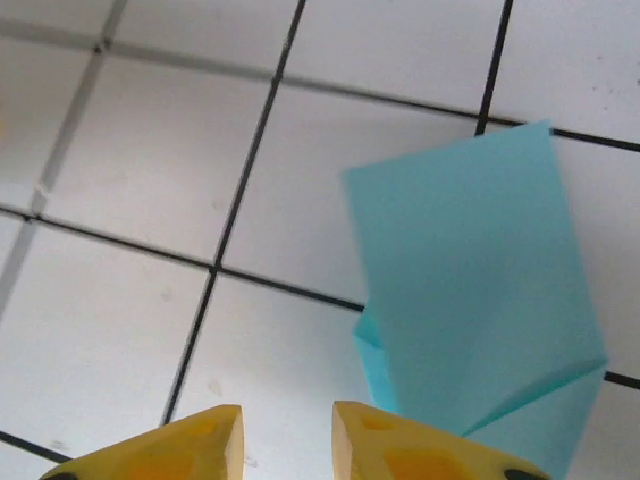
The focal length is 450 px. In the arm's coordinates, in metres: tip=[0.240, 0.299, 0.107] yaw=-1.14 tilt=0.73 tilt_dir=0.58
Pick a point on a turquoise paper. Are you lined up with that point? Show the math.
Turquoise paper: at (479, 340)
Going straight down, the gripper lands at: (315, 401)
Gap right in the picture ≈ 0.069 m
Gap up in the picture ≈ 0.023 m
Picture right, in the arm's axes = (cos(yaw), sin(yaw)) = (cos(-1.14), sin(-1.14)) = (0.418, -0.909)
Picture up, in the arm's axes = (-sin(yaw), cos(yaw)) = (0.909, 0.418)
Move = gap right × picture right + gap up × picture up = 0.069 × (0.418, -0.909) + 0.023 × (0.909, 0.418) = (0.050, -0.053) m
Goal = tip + move = (0.240, 0.299) + (0.050, -0.053) = (0.290, 0.246) m
Length of the move = √(0.050² + (-0.053)²) = 0.073 m
Lined up (within 0.02 m)? 0.073 ≥ 0.02, so no
